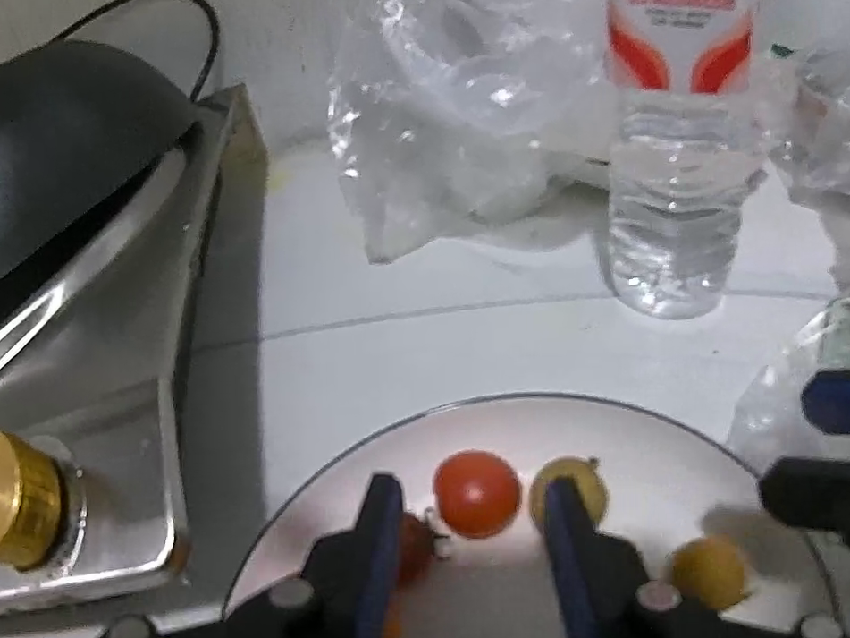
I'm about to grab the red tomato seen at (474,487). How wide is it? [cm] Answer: Around 2.7 cm across.
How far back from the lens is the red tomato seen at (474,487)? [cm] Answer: That's 16.4 cm.
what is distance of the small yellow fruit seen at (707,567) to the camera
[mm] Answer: About 132 mm from the camera.
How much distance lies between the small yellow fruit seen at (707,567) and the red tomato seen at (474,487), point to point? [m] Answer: Close to 0.073 m.
